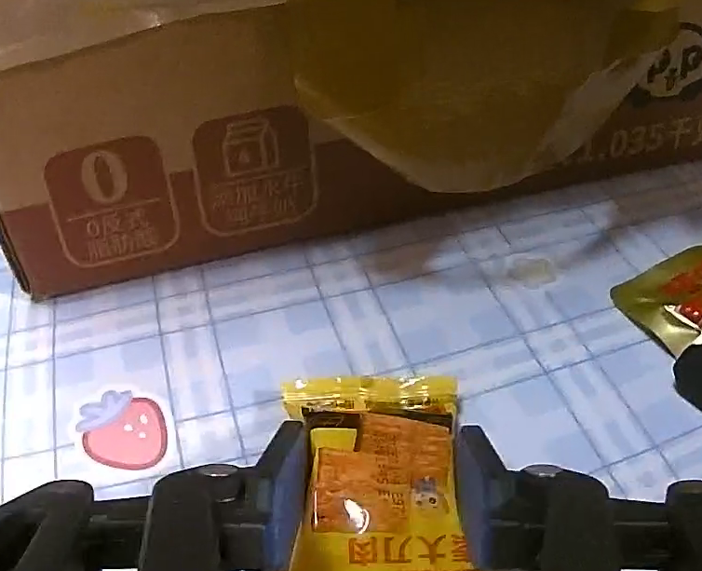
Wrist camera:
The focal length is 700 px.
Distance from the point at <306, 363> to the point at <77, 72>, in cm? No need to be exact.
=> Somewhere around 10 centimetres.
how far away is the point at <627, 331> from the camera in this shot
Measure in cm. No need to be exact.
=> It's roughly 20 centimetres from the lens.
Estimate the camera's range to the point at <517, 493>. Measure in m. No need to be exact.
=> Roughly 0.10 metres.
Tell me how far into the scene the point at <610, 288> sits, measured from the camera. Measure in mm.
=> The depth is 210 millimetres.
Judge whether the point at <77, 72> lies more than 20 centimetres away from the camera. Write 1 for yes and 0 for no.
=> 0
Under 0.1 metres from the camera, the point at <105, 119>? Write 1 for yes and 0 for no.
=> 0
